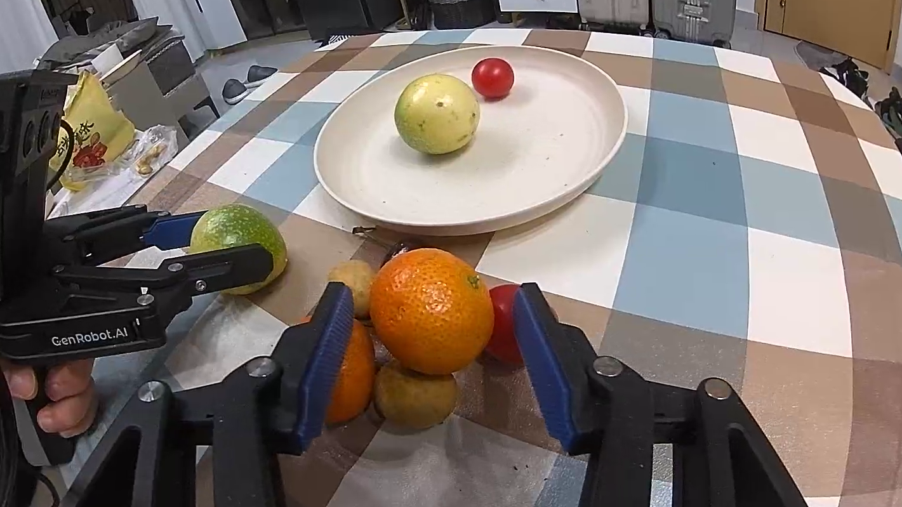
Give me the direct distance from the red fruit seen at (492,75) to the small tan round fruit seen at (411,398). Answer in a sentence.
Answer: The direct distance between the red fruit seen at (492,75) and the small tan round fruit seen at (411,398) works out to 0.26 m.
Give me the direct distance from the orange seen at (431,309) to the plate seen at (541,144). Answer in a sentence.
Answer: The direct distance between the orange seen at (431,309) and the plate seen at (541,144) works out to 0.18 m.
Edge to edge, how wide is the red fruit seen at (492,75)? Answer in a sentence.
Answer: The real width of the red fruit seen at (492,75) is roughly 0.04 m.
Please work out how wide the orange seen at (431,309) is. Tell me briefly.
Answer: Measured across, the orange seen at (431,309) comes to 0.05 m.
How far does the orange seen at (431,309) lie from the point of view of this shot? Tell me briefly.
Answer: The orange seen at (431,309) sits 0.13 m from the camera.
